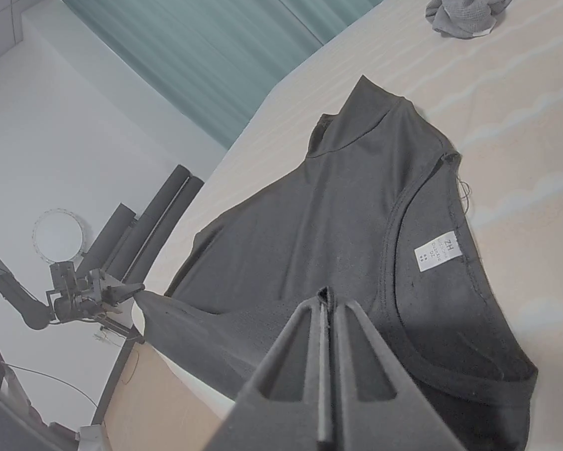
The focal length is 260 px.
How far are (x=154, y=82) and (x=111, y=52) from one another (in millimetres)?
581

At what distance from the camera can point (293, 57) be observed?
1.587m

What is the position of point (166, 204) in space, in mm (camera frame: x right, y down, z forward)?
(-1077, -167, 2345)

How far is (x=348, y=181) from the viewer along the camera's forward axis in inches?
11.45

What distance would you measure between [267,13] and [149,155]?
1689 millimetres

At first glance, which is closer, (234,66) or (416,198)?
(416,198)

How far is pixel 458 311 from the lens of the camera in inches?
5.25

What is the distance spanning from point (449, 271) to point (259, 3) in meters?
1.911

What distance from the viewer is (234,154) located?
98.0 cm

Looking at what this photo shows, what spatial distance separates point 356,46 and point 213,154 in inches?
91.12

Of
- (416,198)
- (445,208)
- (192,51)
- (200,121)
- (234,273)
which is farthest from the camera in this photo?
(200,121)

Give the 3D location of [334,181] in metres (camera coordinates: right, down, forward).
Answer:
(0.066, -0.054, 0.315)

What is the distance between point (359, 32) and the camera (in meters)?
0.729

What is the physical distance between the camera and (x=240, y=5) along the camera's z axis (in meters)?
1.378

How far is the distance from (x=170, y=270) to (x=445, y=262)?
715mm

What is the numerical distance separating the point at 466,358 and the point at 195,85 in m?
2.641

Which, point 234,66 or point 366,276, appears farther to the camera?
point 234,66

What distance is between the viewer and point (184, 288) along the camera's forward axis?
53.0 centimetres

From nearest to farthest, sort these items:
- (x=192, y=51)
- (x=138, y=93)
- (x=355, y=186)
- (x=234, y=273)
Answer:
(x=355, y=186), (x=234, y=273), (x=192, y=51), (x=138, y=93)

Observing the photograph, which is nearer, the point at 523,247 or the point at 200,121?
the point at 523,247

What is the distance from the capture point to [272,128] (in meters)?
0.762

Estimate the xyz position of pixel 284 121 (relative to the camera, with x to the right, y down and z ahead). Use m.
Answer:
(0.004, -0.299, 0.709)

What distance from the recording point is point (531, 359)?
0.295 feet
